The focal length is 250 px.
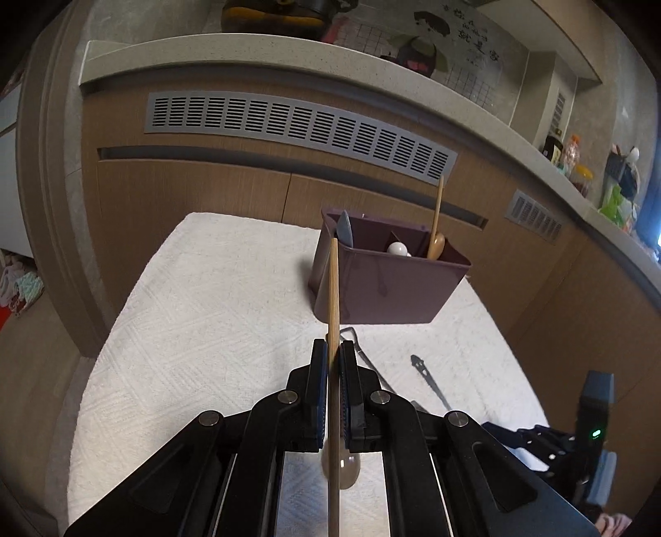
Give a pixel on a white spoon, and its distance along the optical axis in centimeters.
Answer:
[398,249], 25.2 centimeters

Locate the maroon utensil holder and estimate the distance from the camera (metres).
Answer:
(388,285), 0.271 metres

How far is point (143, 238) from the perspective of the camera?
0.447 m

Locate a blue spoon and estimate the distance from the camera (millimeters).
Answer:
(344, 229), 226 millimeters

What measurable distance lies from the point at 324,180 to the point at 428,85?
0.838 feet

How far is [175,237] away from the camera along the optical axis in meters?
0.330

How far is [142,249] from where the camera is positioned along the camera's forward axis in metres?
0.462

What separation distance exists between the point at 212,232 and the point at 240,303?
0.165 meters

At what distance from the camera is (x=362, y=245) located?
1.034 ft

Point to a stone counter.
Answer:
(575,197)

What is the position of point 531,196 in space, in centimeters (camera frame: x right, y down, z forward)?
(49.1, -20.6, 45.8)

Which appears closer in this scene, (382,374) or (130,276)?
(382,374)

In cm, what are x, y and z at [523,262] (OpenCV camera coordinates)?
(55.6, -5.0, 58.4)

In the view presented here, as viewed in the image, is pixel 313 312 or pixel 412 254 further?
pixel 412 254

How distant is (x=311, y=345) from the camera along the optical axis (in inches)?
10.21

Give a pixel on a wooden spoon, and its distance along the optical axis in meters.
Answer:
(435, 236), 0.329 meters

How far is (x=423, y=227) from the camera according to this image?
13.32 inches

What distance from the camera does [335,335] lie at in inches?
4.88

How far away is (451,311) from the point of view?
38.1 cm

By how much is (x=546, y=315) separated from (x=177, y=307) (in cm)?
97.8

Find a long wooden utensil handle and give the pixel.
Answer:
(333, 289)

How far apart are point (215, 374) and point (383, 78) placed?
45.1 cm
